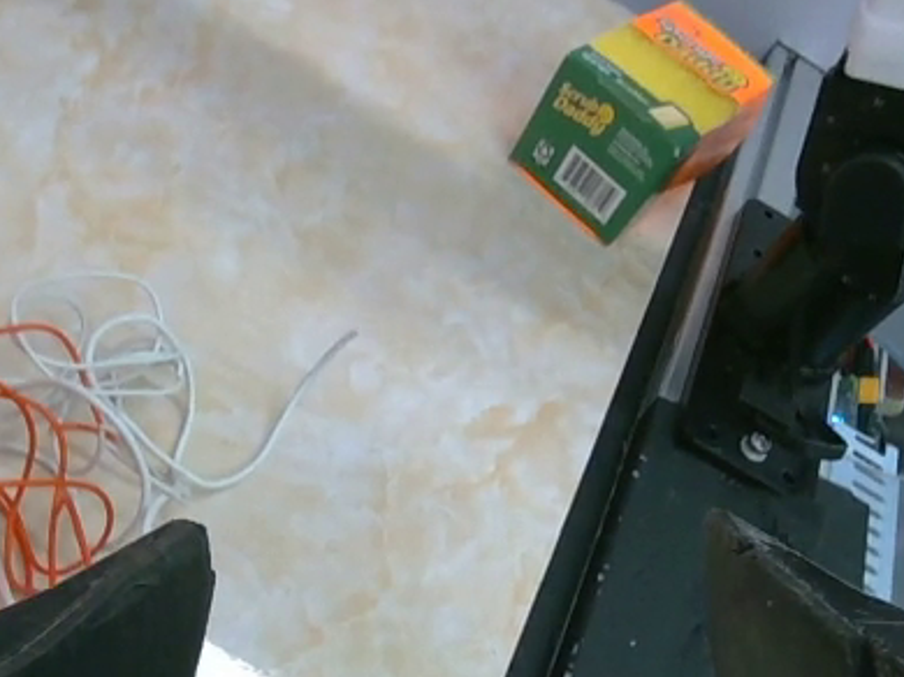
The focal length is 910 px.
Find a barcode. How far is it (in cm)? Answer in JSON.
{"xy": [580, 177], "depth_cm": 44.8}
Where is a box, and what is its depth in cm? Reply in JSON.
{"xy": [652, 103], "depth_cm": 42.1}
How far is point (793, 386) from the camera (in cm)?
43.0
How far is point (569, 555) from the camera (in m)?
0.353
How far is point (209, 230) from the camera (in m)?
0.371
